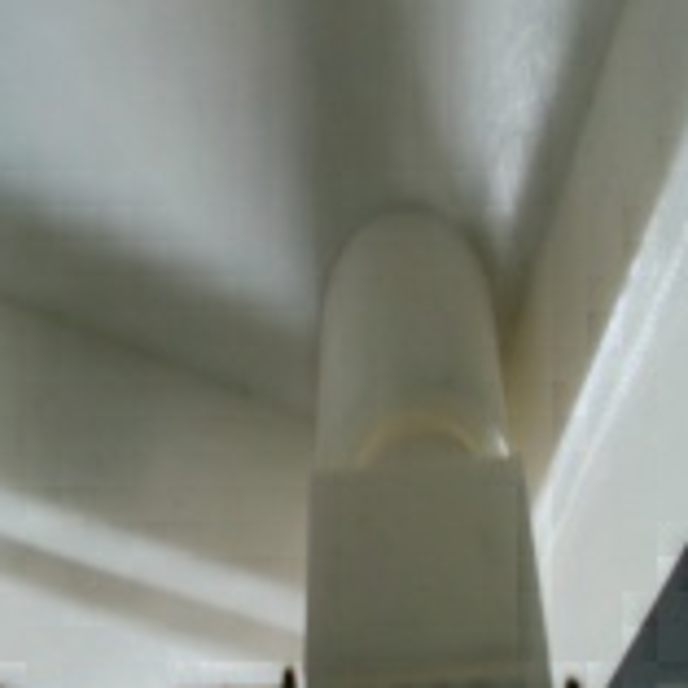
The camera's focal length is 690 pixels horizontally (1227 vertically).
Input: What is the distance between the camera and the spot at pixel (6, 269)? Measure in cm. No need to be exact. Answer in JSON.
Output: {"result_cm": 13}
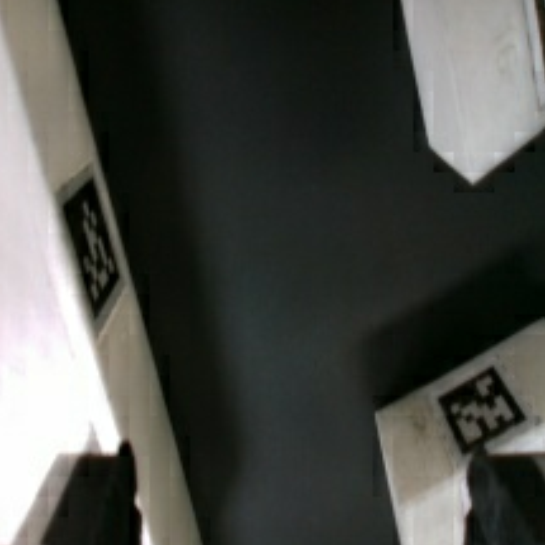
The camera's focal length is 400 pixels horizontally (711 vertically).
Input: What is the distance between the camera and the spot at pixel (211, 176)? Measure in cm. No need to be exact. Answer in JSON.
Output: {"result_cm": 13}
